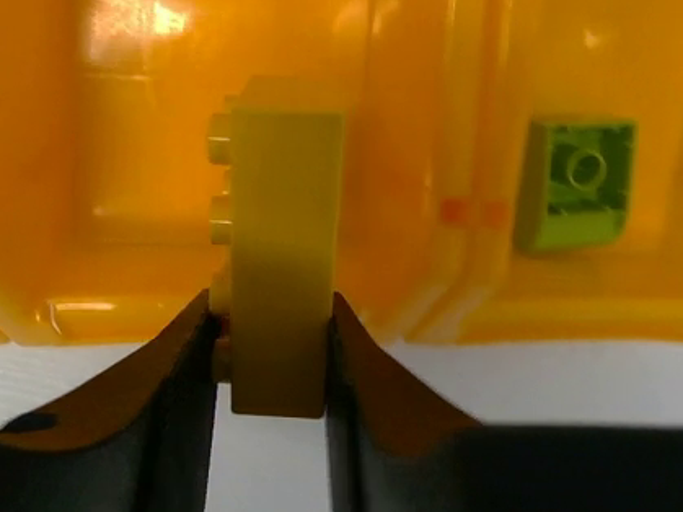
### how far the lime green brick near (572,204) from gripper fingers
Approximately 5 in.

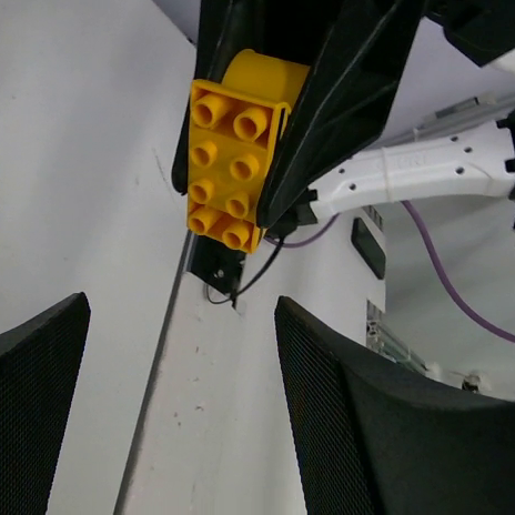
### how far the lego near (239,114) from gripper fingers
Approximately 3 in.

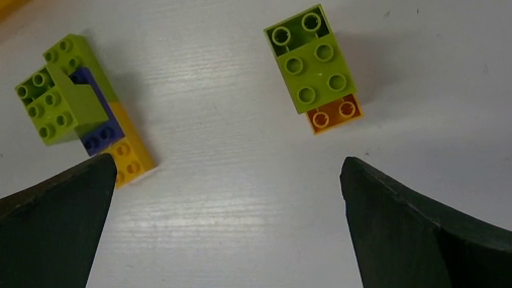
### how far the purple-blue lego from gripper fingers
Approximately 7 in.

